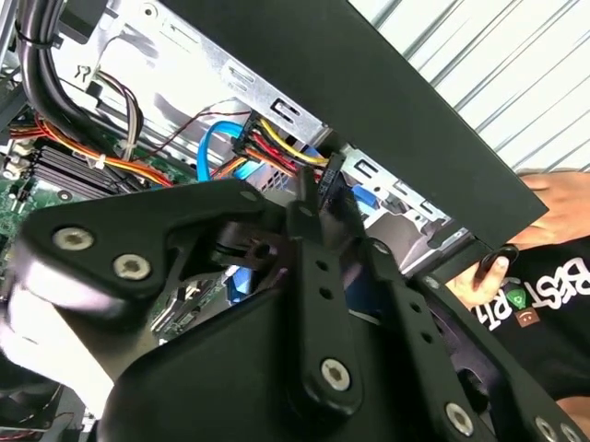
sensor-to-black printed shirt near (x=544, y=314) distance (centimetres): 46.1
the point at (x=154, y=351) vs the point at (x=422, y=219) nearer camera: point at (x=154, y=351)
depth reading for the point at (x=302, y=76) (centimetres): 13.0
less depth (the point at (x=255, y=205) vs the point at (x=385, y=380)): point at (x=385, y=380)
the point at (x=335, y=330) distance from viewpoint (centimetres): 7.5
